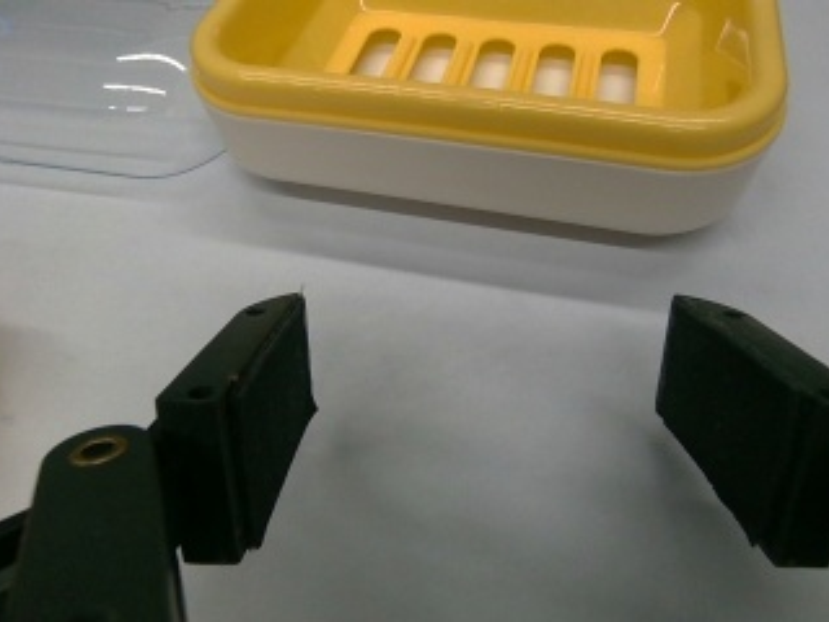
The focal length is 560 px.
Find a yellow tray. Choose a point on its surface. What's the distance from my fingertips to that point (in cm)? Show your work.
Where the fingertips would meet: pixel (481, 354), depth ≈ 11.2 cm
Yellow tray: pixel (641, 84), depth ≈ 15.3 cm
Forward = object depth - fingertip depth = 15.3 - 11.2 = 4.1 cm
Right of the fingertips ≈ 4.7 cm
Down from the fingertips ≈ -7.1 cm
Straight-line distance = sqrt(forward^2 + right^2 + down^2) = sqrt(4.1^2 + 4.7^2 + (-7.1)^2) = 9.5 cm
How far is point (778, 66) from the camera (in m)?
0.109
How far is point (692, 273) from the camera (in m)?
0.130
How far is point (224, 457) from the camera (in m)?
0.066
